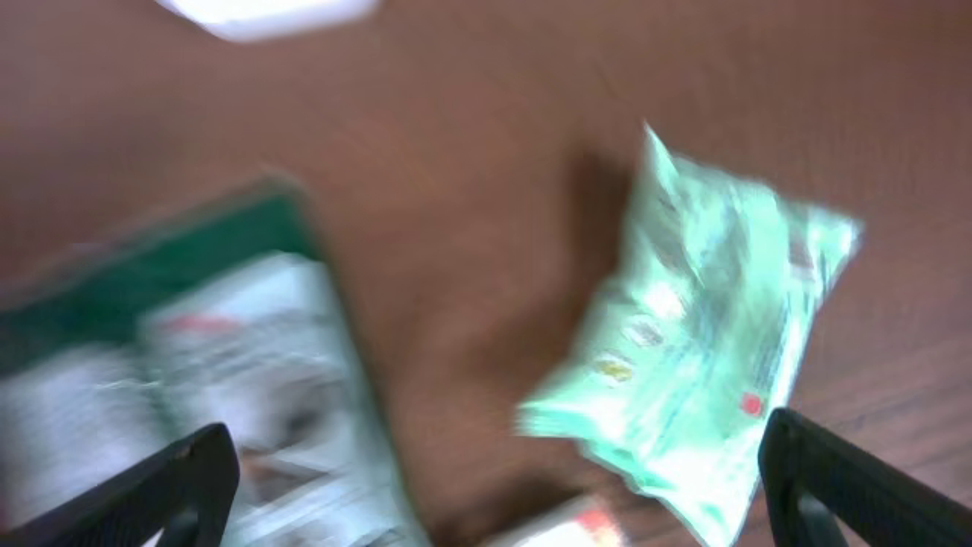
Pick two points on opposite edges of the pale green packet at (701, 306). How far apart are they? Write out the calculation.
Physical size ≈ 11.2 cm
Edge pixels: (625, 478), (757, 182)
Size in the image = sqrt((757 - 625)^2 + (478 - 182)^2) = 324 px
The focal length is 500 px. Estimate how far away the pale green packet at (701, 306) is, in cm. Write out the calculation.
Depth = focal length * physical size / size in the image = 500 * 11.2 / 324 = 17.3 cm
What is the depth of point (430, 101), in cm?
23.5
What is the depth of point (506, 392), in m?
0.199
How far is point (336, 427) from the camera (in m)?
0.183
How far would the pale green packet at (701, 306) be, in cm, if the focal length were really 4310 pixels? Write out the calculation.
Depth = focal length * physical size / size in the image = 4310 * 11.2 / 324 = 149.0 cm
